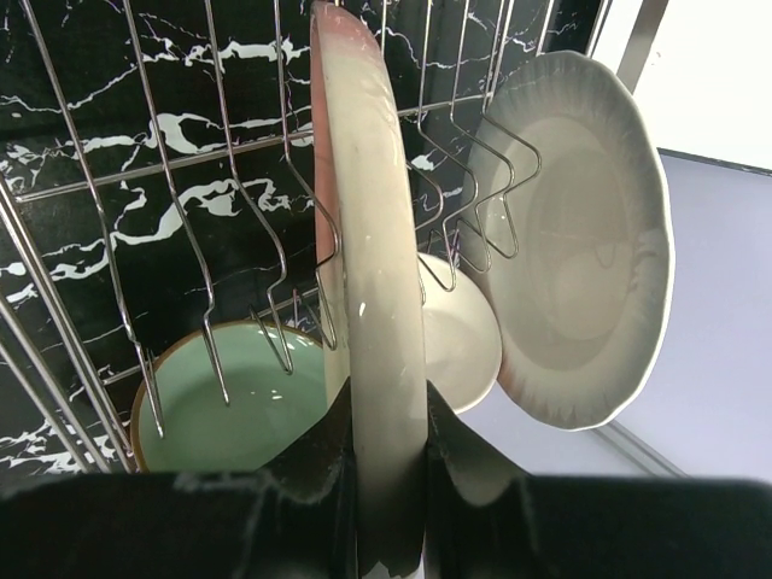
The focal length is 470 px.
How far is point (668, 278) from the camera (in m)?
0.180
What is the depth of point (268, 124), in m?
0.242
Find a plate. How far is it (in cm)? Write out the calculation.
Position in the image: (462, 338)
Opposite edges: (458, 272), (467, 409)
Size in pixels = √((467 − 458)² + (409 − 272)²) = 137 px
True size ≈ 9.3 cm
Distance from the camera = focal length × true size / size in pixels = 470 × 9.3 / 137 = 31.9 cm
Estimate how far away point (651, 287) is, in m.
0.189
